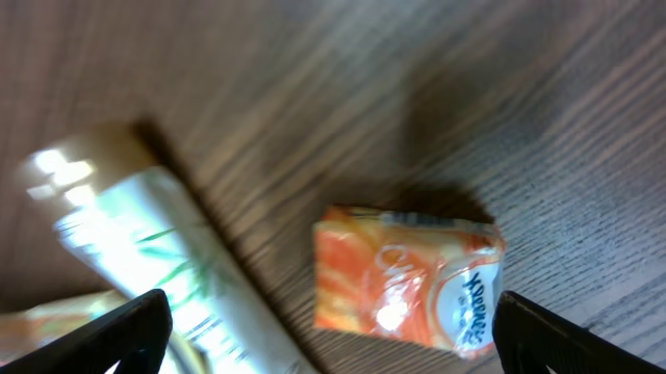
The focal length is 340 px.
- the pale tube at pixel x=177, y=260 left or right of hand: left
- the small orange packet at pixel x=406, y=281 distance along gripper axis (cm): 3.3
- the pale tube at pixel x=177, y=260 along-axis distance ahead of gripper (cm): 4.7
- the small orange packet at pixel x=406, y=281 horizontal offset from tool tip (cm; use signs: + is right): 3.0
